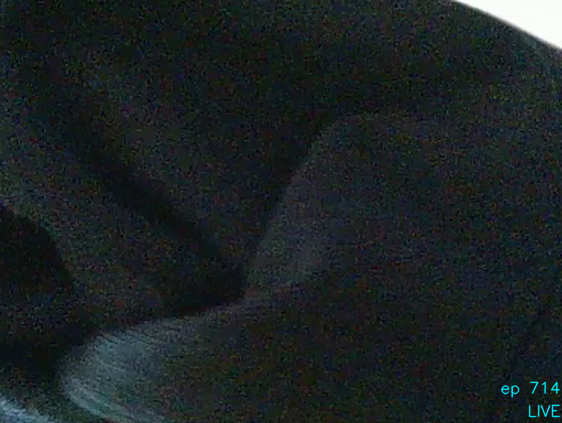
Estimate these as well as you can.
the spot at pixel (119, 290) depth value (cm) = 9.9
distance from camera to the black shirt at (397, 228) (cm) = 11.0
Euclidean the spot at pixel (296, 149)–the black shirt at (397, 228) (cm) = 2.5
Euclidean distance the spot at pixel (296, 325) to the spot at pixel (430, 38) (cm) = 6.7
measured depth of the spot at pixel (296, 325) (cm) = 8.9
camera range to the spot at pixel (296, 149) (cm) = 11.9
